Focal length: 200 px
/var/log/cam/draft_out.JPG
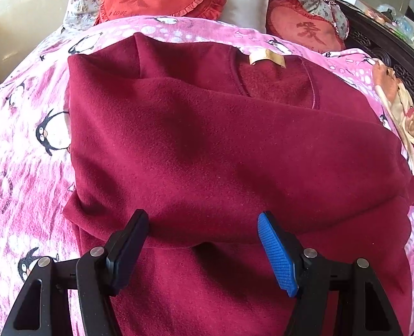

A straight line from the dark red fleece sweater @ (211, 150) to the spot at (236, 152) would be 0.017 meters long.
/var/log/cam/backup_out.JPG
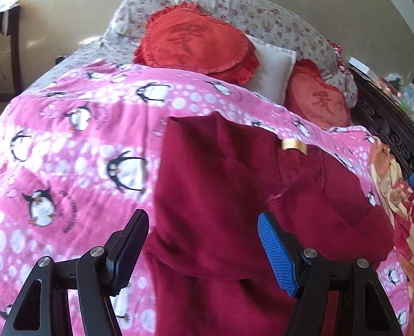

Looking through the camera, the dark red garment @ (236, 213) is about 0.200 meters away.
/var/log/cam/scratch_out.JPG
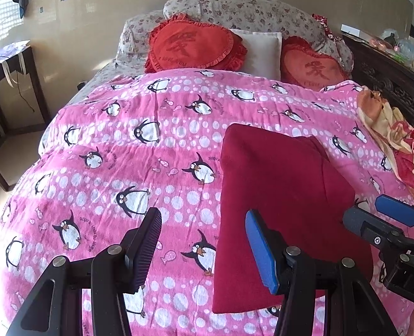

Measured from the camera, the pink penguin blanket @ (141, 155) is 0.326 meters away.
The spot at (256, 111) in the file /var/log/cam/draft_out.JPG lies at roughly 0.138 meters from the camera.
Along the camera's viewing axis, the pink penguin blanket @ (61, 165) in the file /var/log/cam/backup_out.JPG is 0.190 meters out.
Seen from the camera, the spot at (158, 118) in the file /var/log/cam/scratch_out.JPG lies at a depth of 0.351 meters.
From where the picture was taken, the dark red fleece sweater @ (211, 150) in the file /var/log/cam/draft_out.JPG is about 0.127 meters away.
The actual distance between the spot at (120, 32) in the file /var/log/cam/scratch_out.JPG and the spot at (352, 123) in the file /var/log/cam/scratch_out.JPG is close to 1.342 meters.
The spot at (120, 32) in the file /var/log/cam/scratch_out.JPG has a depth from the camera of 0.966 meters.
